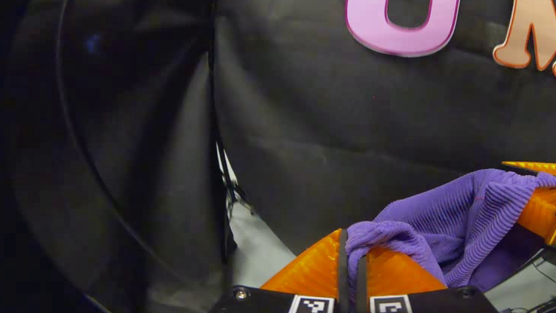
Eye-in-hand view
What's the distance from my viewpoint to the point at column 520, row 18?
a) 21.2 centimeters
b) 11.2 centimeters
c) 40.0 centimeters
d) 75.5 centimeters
a)
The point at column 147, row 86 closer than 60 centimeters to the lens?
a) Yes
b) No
a)
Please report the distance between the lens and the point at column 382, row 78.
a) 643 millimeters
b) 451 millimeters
b)
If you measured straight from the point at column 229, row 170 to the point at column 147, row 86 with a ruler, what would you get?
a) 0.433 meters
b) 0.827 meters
a)
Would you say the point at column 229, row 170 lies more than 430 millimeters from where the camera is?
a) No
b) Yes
b)
